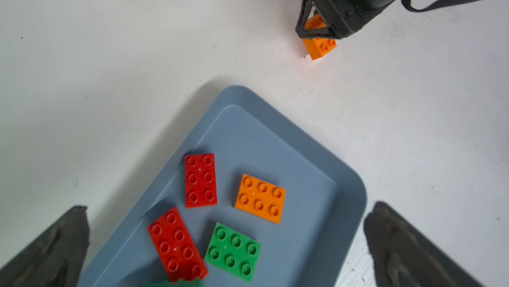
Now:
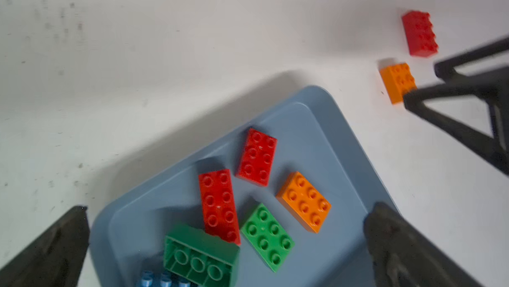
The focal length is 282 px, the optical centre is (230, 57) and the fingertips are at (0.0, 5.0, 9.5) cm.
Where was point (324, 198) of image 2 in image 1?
[276, 185]
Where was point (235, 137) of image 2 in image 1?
[176, 171]
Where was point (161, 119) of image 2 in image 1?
[96, 192]
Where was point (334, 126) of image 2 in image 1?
[264, 113]
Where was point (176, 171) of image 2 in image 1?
[128, 233]
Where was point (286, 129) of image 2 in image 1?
[223, 137]
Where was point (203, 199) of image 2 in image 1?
[158, 249]
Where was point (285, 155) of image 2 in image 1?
[230, 163]
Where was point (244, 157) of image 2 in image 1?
[187, 187]
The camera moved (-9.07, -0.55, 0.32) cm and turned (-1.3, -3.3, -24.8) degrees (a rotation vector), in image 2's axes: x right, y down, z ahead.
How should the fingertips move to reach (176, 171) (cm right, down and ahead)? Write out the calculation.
Match in image 1: (128, 233)
Lens distortion: small
Without the rotation = (128, 233) rotated by (1.3, 3.3, 24.8) degrees = (86, 167)
Parallax in x = 86 - 176 = -90 px
Pixels from centre = 86 - 230 = -144 px
Depth = (focal length * move right - pixels from centre * move ahead) / parallax = (282 * (-9.07) - (-144) * 0.32) / (-90) = (-2557.74 - (-46.08)) / (-90) = -2511.66 / (-90) = 27.9 cm
Right of the camera ~ -5.4 cm
Down from the camera ~ 10.5 cm
From the fingertips = (right, down, depth) - fingertips = (-5.4, 10.5, 27.9) - (0.0, 5.0, 9.5) = (-5.4, 5.5, 18.4) cm
Is that point where the fingertips would close? no
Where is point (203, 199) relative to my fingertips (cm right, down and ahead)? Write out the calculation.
Match in image 1: (158, 249)
Lens distortion: small
Without the rotation = (158, 249) rotated by (1.3, 3.3, 24.8) degrees = (106, 194)
Parallax in x = 106 - 203 = -97 px
Pixels from centre = 106 - 230 = -124 px
Depth = (focal length * move right - pixels from centre * move ahead) / parallax = (282 * (-9.07) - (-124) * 0.32) / (-97) = (-2557.74 - (-39.68)) / (-97) = -2518.06 / (-97) = 26.0 cm
Right of the camera ~ -2.5 cm
Down from the camera ~ 12.2 cm
From the fingertips = (right, down, depth) - fingertips = (-2.5, 12.2, 26.0) - (0.0, 5.0, 9.5) = (-2.5, 7.2, 16.5) cm
Is that point where the fingertips would close? no
